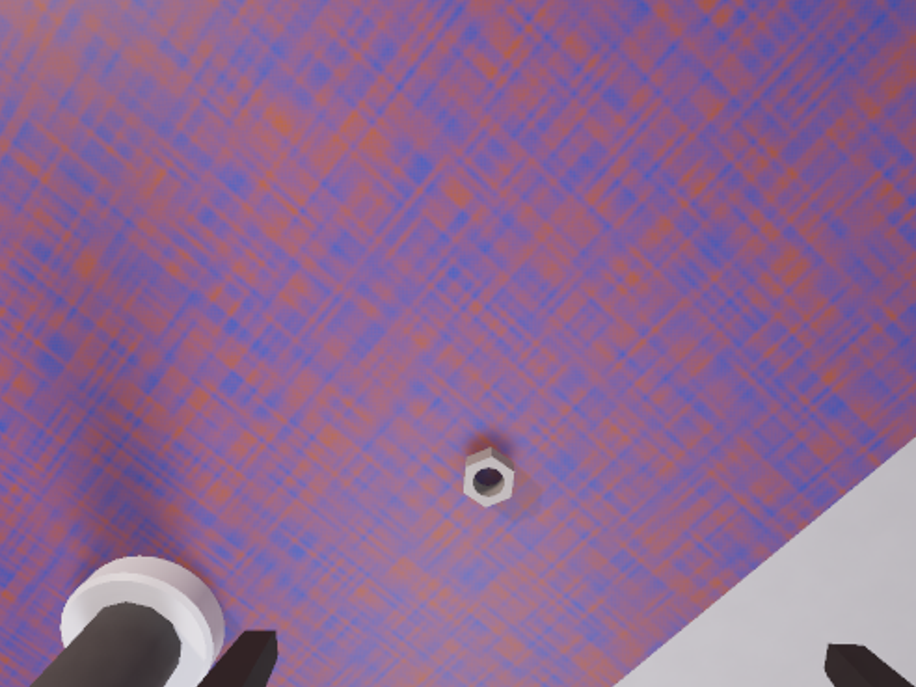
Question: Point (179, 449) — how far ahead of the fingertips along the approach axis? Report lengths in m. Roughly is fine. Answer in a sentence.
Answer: The fingertips would draw level with point (179, 449) after a forward move of 0.24 m.

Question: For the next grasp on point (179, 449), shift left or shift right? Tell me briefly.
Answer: To grasp point (179, 449), the jaws have to slide left.

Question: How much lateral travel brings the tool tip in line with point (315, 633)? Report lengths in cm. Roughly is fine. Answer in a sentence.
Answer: The sideways correction needed to align the end effector with point (315, 633) is 11 cm left.

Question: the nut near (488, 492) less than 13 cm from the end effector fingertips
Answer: No.

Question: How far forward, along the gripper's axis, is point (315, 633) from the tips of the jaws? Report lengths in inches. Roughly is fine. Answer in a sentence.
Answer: In the gripper's forward direction, the gap from the tips to point (315, 633) measures 10 in.

